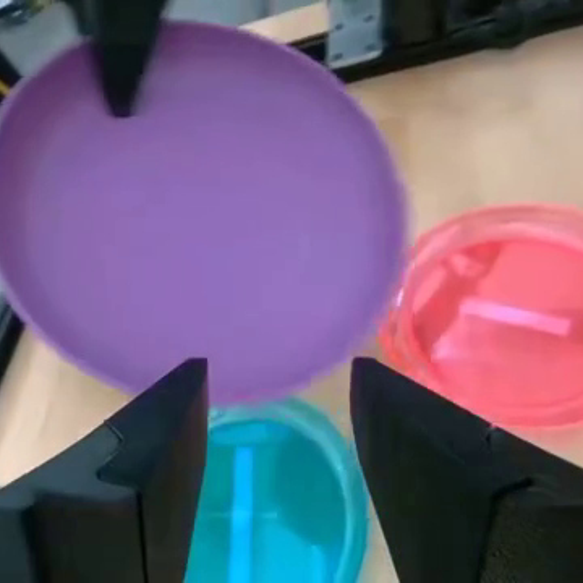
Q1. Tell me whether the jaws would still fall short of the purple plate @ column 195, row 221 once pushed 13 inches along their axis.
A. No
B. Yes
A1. A.

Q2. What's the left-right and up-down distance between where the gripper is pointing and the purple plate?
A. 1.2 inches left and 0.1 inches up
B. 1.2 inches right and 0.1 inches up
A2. A.

